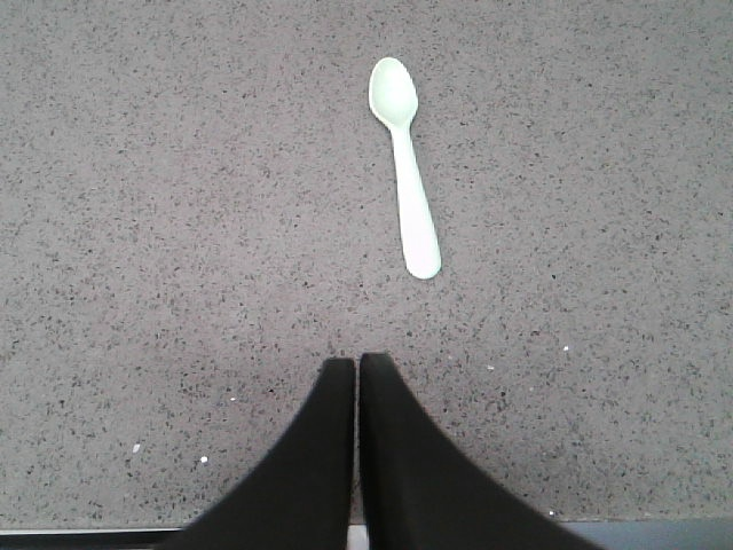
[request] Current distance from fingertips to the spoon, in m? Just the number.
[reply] 0.256
